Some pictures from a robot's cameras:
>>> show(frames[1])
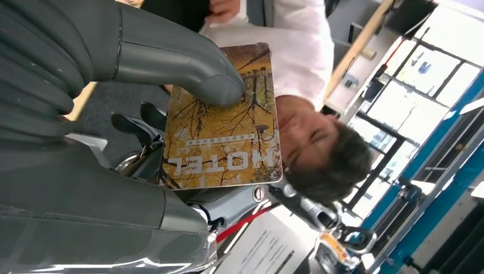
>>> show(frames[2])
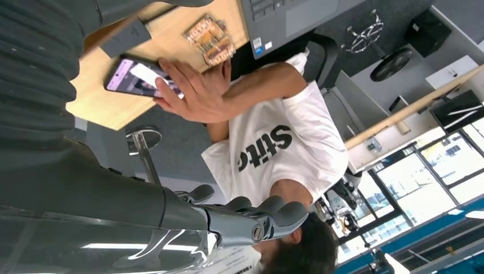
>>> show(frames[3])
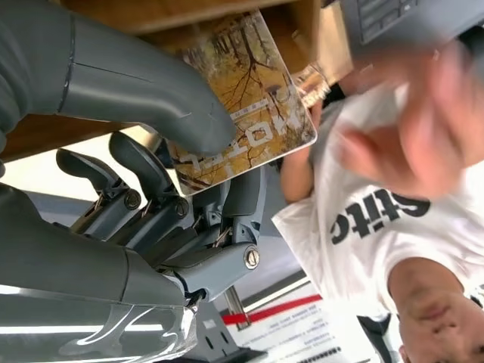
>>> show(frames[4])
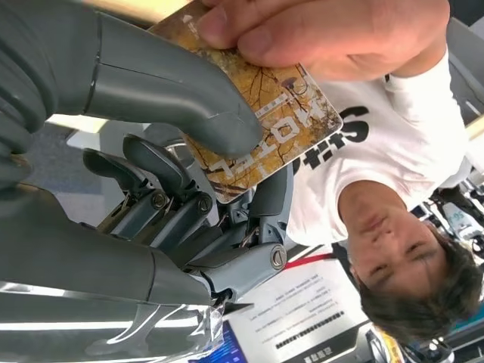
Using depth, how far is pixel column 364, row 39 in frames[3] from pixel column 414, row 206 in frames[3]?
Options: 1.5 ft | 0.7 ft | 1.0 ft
1.5 ft

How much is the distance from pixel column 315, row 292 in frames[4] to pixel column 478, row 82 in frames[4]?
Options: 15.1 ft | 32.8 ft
15.1 ft

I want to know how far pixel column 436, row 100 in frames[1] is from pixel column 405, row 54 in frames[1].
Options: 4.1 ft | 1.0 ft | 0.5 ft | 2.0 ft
4.1 ft

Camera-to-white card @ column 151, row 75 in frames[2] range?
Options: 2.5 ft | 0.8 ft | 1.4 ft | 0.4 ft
1.4 ft

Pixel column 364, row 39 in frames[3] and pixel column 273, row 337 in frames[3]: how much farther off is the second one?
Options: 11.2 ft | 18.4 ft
18.4 ft

